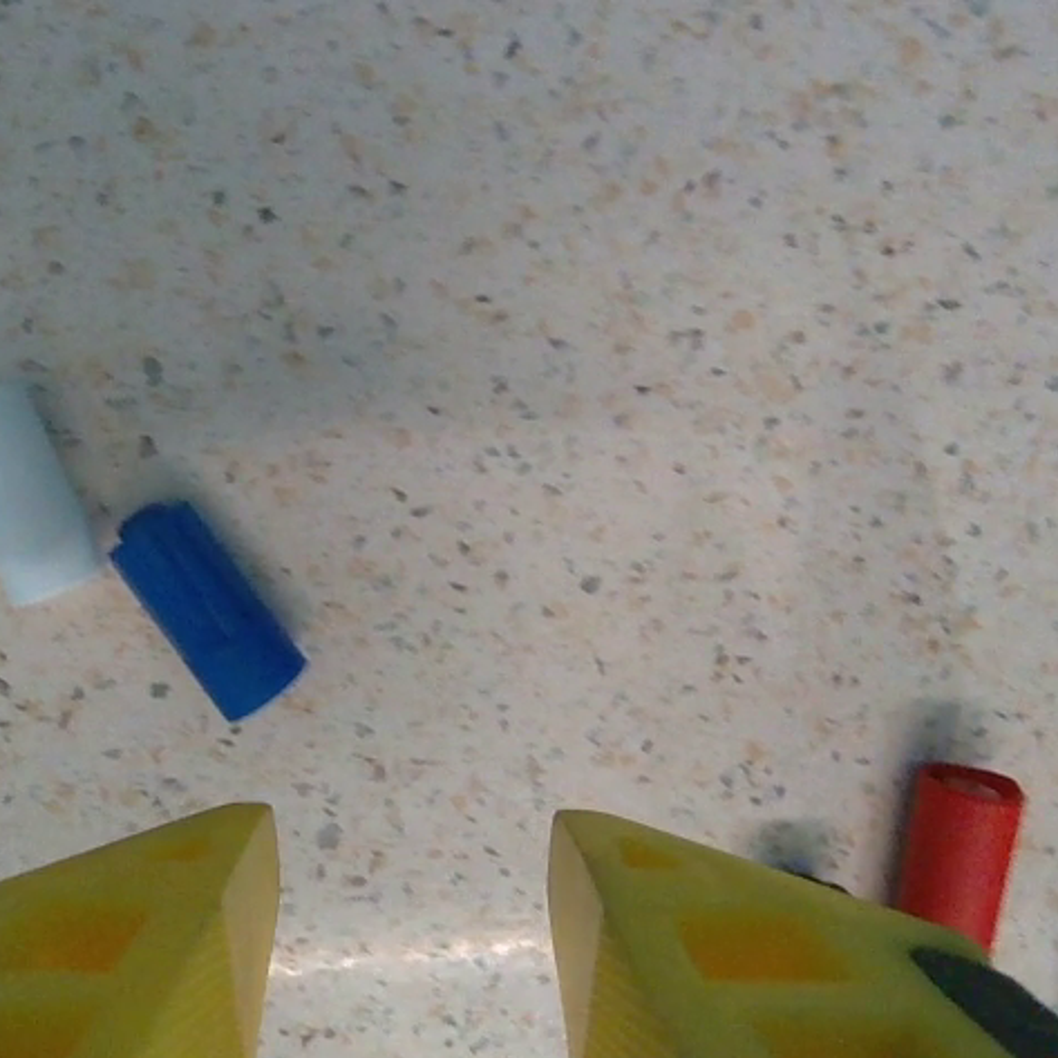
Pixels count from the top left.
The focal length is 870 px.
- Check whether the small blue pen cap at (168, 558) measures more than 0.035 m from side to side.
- No.
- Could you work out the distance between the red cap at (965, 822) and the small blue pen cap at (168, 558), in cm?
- Roughly 14.0 cm.
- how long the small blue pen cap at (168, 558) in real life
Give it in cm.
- around 3.5 cm
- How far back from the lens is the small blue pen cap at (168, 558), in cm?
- Approximately 13.0 cm.
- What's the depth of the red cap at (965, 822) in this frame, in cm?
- About 14.7 cm from the camera.
